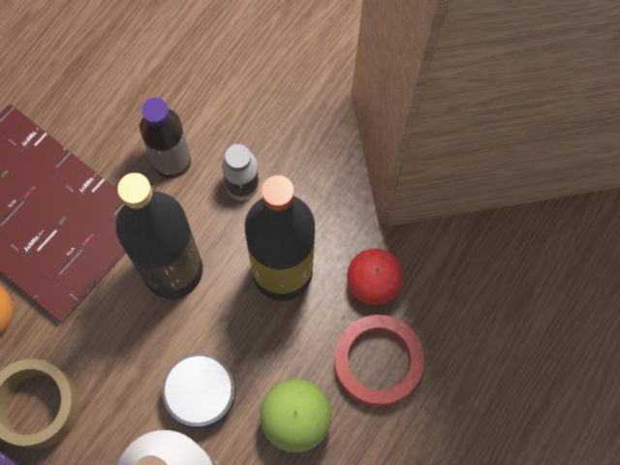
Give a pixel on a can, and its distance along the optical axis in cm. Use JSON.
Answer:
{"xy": [199, 390], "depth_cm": 113.3}

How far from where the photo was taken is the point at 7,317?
1151 millimetres

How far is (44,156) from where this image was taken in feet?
4.064

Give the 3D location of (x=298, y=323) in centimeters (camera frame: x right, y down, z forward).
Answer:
(-1.4, 11.2, 119.4)

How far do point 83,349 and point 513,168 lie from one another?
1.828ft

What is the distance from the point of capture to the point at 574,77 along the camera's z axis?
88.7cm

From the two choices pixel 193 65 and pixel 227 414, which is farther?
pixel 193 65

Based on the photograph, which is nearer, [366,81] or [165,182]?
[366,81]

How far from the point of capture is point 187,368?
1.141 m

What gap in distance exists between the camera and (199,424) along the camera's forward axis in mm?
1124

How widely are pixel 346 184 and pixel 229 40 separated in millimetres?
259

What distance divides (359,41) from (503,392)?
0.454 m

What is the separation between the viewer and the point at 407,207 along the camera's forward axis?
1172 mm

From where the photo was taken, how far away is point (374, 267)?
3.775 feet

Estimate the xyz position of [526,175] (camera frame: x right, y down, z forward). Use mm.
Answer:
(254, -66, 1137)

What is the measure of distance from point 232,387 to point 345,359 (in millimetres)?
139

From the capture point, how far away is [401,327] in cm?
117.0

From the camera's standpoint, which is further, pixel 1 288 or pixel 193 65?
pixel 193 65
